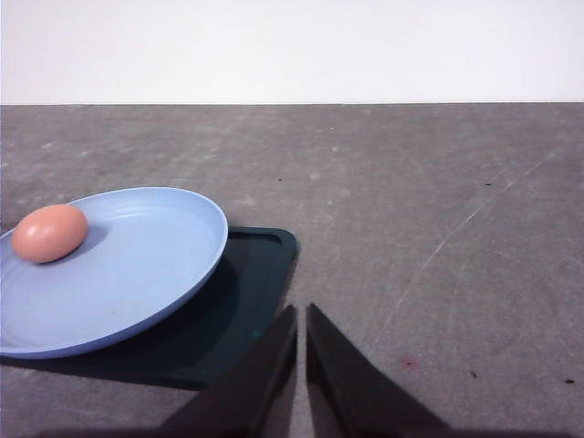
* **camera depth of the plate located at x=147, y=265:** 0.338 meters
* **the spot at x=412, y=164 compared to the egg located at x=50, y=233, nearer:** the egg located at x=50, y=233
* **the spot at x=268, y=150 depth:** 0.552 meters
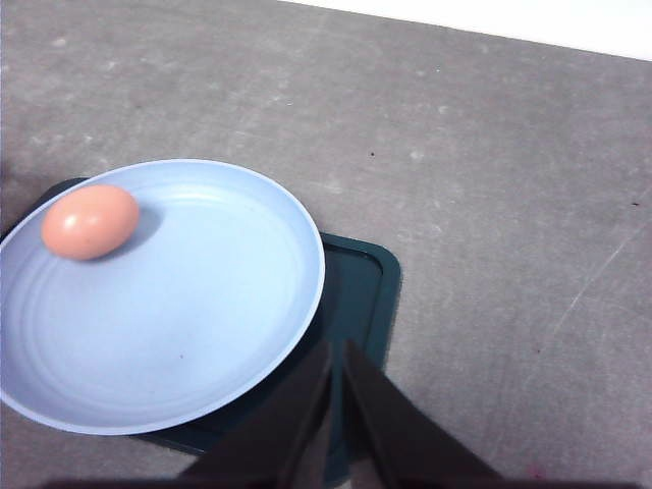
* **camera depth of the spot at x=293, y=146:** 0.413 meters
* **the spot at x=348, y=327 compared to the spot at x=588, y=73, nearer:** the spot at x=348, y=327
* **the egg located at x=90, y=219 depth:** 0.282 meters
